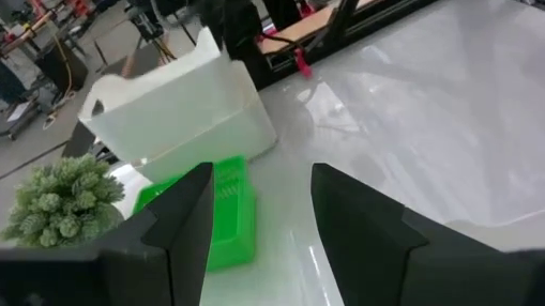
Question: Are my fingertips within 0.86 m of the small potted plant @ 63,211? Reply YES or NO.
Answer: YES.

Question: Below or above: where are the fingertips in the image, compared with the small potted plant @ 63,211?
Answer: Above.

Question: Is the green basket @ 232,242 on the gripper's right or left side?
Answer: Left.

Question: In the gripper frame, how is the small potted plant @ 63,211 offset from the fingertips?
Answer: 21.3 cm to the left, 19.2 cm down and 25.1 cm forward.

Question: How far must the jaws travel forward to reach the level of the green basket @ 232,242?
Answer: 17.1 cm.

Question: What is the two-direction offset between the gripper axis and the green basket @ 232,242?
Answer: 1.0 cm to the left and 16.8 cm down.

